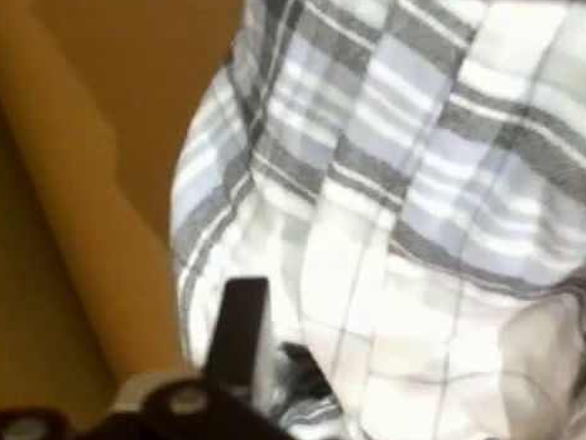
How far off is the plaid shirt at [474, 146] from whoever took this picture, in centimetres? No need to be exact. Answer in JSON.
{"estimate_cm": 24}
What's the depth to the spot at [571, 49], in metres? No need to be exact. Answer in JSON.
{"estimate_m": 0.23}
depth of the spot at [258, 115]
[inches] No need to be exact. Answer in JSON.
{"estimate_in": 11}
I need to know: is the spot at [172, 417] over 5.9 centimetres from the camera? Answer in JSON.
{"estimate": true}
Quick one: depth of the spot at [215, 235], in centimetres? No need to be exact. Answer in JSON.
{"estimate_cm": 31}
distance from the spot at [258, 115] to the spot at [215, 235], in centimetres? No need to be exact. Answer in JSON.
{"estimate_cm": 5}
